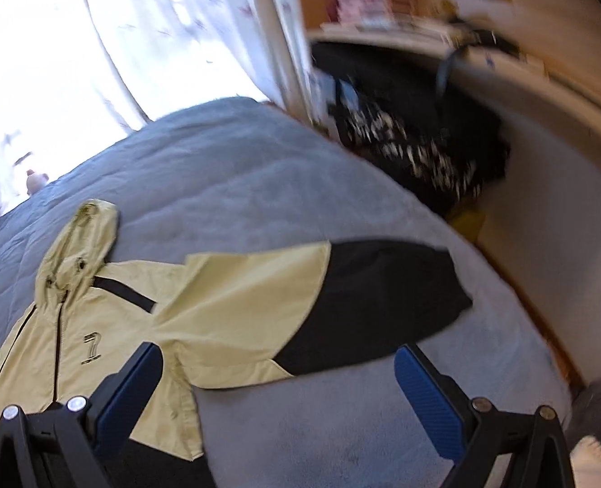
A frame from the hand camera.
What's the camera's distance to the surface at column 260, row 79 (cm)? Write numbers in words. One hundred ten centimetres
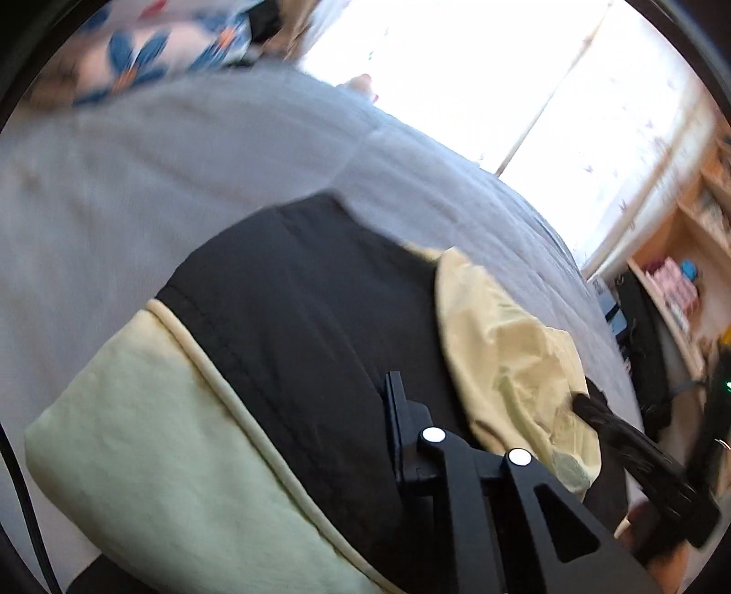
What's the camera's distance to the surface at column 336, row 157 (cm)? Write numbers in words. Thirty-eight centimetres
